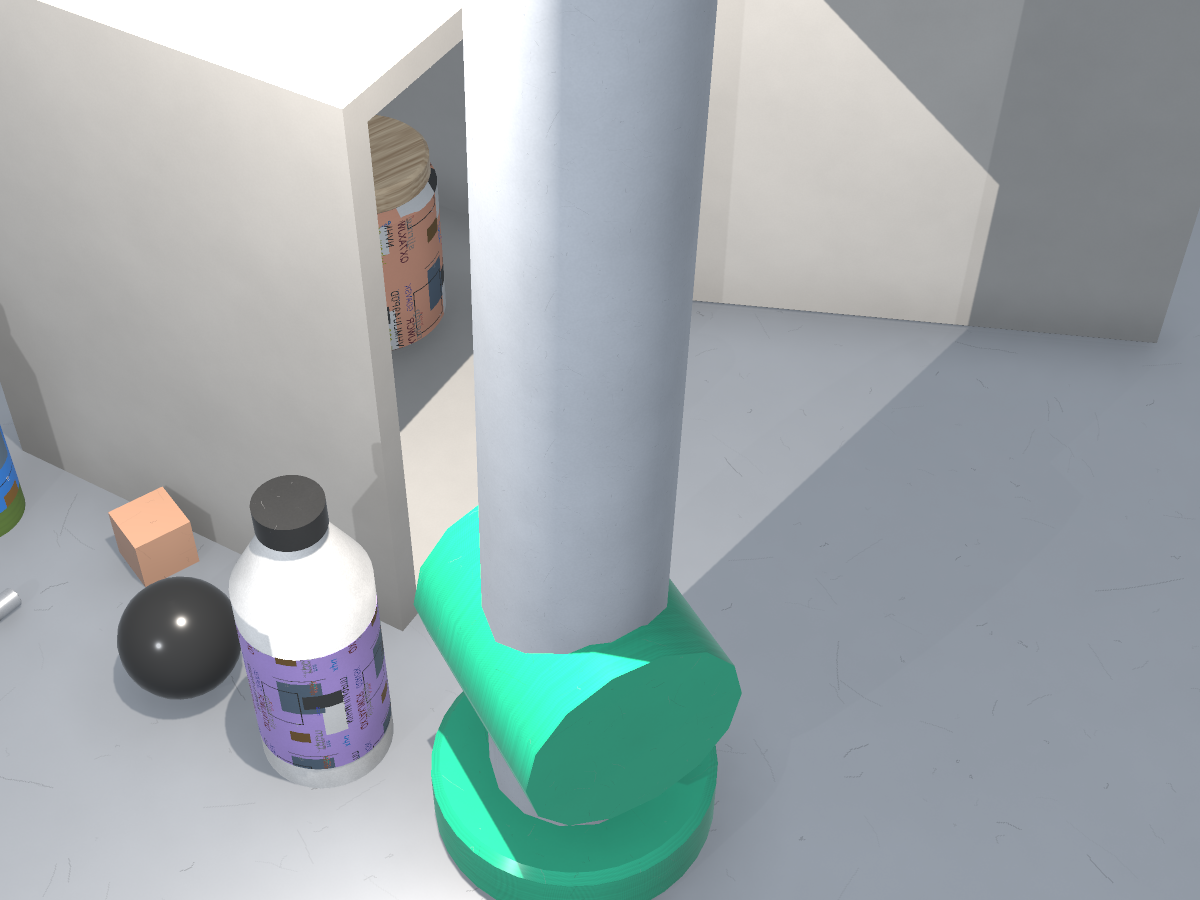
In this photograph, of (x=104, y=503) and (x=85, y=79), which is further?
(x=104, y=503)

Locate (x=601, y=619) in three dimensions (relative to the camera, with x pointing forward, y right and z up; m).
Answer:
(0.638, 0.001, -0.062)

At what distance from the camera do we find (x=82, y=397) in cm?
86.3

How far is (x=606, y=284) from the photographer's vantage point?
20.68 inches

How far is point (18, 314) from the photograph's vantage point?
84.4 cm

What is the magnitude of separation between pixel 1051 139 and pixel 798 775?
1.184 feet

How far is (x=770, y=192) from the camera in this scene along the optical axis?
37.65 inches

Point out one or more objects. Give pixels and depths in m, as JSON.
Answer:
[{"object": "cube", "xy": [154, 536], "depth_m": 0.851}, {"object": "bottle", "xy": [311, 639], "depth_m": 0.710}]

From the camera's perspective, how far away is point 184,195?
0.71 meters

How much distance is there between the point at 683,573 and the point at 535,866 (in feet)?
0.67

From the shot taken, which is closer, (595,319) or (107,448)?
(595,319)

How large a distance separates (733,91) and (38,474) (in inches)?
16.43

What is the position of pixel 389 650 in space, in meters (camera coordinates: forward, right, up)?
(0.840, -0.101, -0.097)

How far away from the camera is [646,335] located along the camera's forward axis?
0.55m

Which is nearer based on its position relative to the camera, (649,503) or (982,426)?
(649,503)

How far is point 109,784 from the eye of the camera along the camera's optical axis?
0.79 metres

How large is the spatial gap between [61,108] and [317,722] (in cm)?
27.9

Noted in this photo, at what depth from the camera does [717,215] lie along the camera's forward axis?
97.2 centimetres
